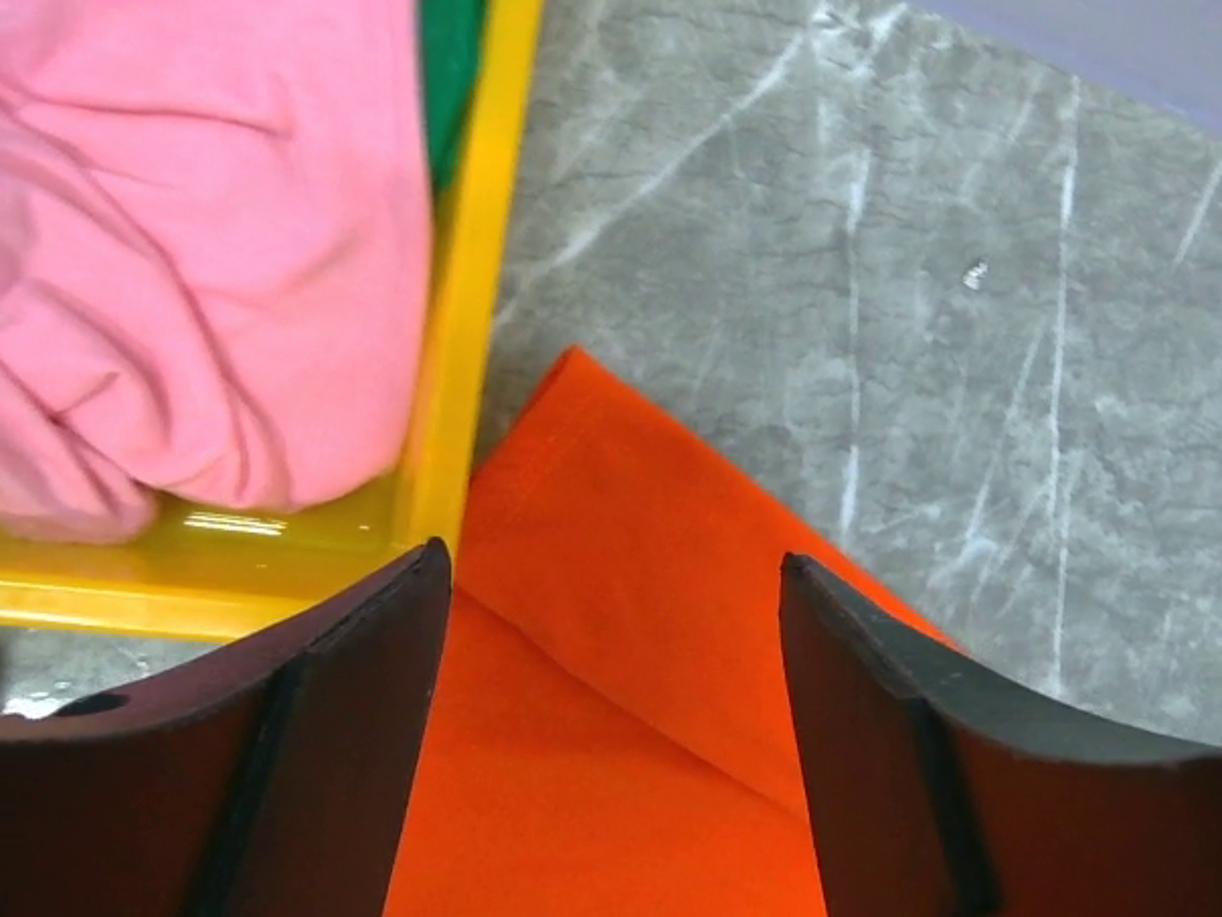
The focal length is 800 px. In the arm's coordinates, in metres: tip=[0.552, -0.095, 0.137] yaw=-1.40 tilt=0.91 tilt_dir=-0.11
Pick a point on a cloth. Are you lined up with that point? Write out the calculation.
Cloth: at (609, 800)
Where the gripper would land if it went straight down: (514, 523)
Error right in the image ≈ 0.037 m
Error up in the image ≈ -0.098 m
Image right, in the arm's axes = (cos(yaw), sin(yaw)) = (cos(-1.40), sin(-1.40)) = (0.170, -0.985)
Image up, in the arm's axes = (-sin(yaw), cos(yaw)) = (0.985, 0.170)
Move = error right * image right + error up * image up = 0.037 * (0.170, -0.985) + (-0.098) * (0.985, 0.170) = (-0.090, -0.053) m
Target = tip + move = (0.552, -0.095) + (-0.090, -0.053) = (0.462, -0.148) m
Length of the move = sqrt((-0.090)^2 + (-0.053)^2) = 0.104 m
Lined up (within 0.02 m)? 0.104 >= 0.02, so no
